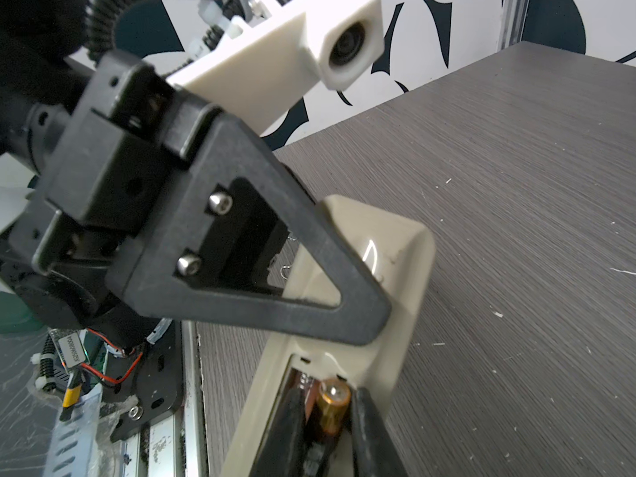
| the remote @ (404, 257) distance from lens | 4.0 inches |
| estimated depth of the battery @ (331, 405) | 3.6 inches |
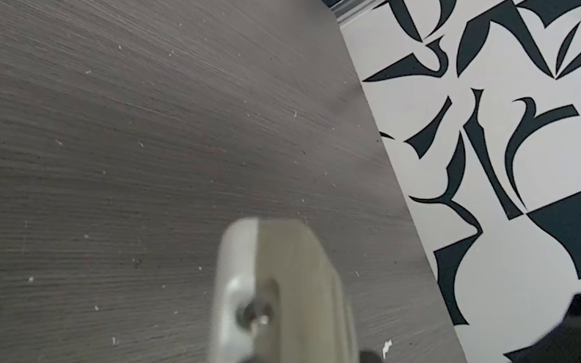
| the surface at (109, 188) distance from lens | 11.1 inches |
| estimated depth of the surface at (178, 159) | 13.7 inches |
